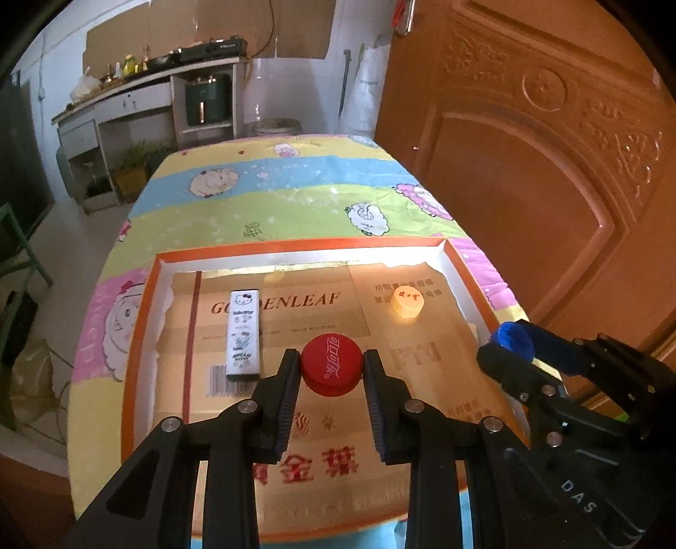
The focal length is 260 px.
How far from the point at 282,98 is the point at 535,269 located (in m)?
1.743

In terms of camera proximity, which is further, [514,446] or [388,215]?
[388,215]

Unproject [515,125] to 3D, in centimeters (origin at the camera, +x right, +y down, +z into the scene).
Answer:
(34.2, -30.8, 32.8)

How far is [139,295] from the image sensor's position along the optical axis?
21.2 cm

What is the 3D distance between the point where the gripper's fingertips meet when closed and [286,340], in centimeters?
8.1

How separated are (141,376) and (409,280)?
0.258m

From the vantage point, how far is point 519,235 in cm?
42.7

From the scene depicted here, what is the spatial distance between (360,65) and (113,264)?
4.377 feet

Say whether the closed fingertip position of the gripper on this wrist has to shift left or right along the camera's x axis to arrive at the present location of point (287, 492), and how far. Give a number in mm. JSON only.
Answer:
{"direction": "left", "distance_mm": 28}

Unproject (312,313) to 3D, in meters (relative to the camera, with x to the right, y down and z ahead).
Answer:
(-0.018, 0.021, 0.222)

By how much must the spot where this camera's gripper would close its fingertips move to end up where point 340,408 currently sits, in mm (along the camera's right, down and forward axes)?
(5, 49, 39)

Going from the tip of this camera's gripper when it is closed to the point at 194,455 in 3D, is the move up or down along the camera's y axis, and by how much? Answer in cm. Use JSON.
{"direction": "down", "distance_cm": 1.8}

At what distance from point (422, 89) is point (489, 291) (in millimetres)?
514

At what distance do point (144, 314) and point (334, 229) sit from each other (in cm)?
22.4

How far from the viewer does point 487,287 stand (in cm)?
27.3

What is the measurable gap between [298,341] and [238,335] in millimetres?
47

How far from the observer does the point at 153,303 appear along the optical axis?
0.188 m

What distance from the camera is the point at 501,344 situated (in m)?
0.119

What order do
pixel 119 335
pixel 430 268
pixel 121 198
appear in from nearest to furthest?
pixel 119 335
pixel 430 268
pixel 121 198

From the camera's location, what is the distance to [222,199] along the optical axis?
0.330 metres

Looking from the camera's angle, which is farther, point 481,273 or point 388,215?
point 388,215

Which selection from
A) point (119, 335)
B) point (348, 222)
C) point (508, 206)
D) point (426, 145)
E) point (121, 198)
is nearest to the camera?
point (119, 335)

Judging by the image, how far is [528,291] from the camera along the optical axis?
0.445 meters

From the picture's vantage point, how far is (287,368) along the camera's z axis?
10.4 cm

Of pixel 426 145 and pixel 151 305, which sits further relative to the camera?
pixel 426 145

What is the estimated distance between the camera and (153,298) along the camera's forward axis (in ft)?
0.619

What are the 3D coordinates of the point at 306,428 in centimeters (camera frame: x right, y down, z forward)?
(-1.8, 9.4, 15.7)
